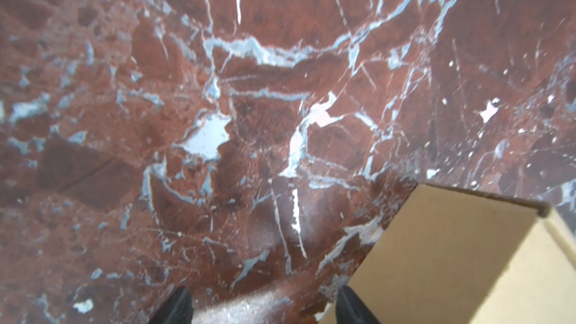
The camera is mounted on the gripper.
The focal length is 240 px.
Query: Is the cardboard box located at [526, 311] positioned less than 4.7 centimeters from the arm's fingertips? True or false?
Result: False.
